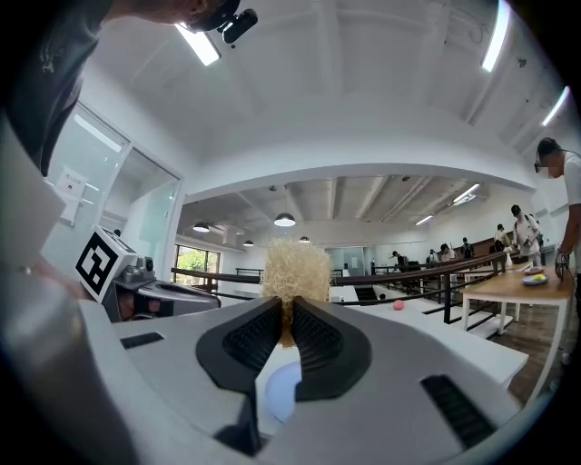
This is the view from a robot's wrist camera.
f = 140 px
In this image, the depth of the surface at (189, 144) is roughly 6.1 ft.
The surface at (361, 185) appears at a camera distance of 13.7 ft.
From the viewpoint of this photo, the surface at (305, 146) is 5.2 ft away.
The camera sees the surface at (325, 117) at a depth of 5.4 ft.
